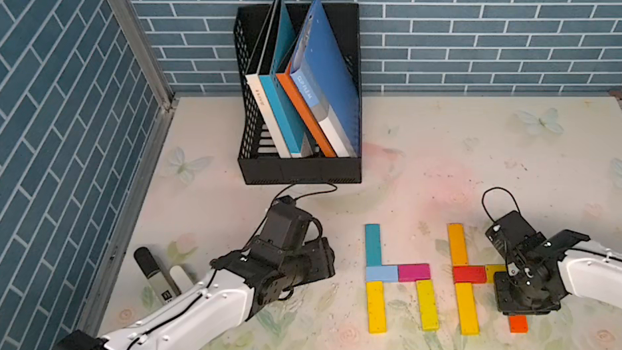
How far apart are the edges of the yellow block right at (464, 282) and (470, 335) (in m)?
0.09
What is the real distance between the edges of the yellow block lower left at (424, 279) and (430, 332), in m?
0.09
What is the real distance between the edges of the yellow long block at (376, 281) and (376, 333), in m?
0.09
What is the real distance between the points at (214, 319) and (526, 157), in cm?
80.5
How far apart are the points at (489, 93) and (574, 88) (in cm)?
22.2
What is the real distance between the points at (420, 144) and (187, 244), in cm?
54.5
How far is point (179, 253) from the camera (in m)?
0.96
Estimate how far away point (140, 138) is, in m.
1.17
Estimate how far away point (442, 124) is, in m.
1.19
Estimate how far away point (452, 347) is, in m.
0.85
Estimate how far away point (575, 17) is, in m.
1.10
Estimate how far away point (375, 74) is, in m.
1.22
